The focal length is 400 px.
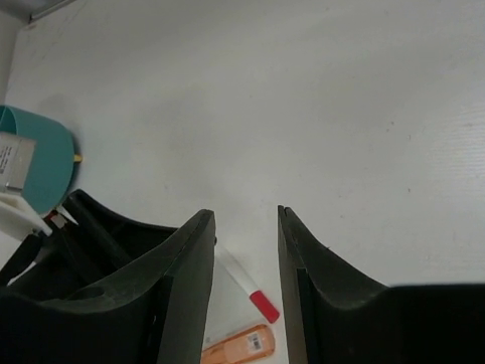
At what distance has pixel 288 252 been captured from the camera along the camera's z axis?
10.0 cm

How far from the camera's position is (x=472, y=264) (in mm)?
279

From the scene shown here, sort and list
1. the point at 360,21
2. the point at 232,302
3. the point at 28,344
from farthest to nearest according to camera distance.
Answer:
the point at 232,302, the point at 360,21, the point at 28,344

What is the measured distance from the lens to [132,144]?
518mm

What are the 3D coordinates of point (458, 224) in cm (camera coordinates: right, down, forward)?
(16.0, 3.2, 28.8)

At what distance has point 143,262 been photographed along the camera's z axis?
9.6cm

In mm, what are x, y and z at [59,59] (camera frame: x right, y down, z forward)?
(-308, -205, 669)

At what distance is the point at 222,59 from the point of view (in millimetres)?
452

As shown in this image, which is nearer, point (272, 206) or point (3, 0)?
point (272, 206)

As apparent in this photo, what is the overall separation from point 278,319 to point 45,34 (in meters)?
0.653

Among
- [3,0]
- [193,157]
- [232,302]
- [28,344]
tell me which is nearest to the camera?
[28,344]

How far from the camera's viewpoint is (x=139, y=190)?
49.6 cm

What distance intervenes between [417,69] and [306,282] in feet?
0.980

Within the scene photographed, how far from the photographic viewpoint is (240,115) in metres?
0.423

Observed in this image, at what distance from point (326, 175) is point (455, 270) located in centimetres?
12.8

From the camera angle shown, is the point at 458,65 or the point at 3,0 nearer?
the point at 458,65

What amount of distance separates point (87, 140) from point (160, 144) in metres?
0.155

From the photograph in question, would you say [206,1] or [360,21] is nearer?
[360,21]

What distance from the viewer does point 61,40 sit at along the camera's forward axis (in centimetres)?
67.6

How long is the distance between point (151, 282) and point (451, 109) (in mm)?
297

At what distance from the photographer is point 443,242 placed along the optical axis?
29.2cm

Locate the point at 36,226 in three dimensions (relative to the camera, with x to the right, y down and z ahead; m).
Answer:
(-0.134, 0.029, 0.265)

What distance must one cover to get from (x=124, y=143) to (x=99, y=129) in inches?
2.46
